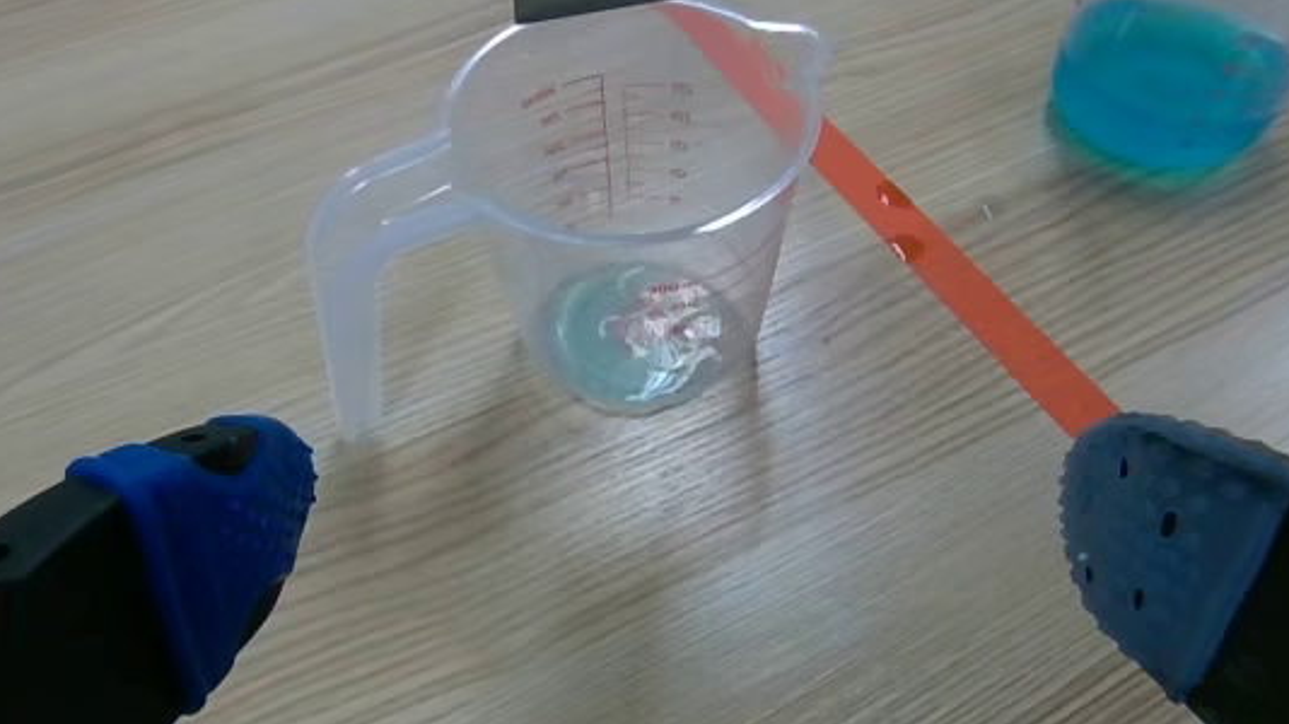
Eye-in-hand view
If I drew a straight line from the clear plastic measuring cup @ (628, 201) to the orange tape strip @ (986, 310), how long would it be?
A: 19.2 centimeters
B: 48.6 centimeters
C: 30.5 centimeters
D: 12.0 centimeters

D

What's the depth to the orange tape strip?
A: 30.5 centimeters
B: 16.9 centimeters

A

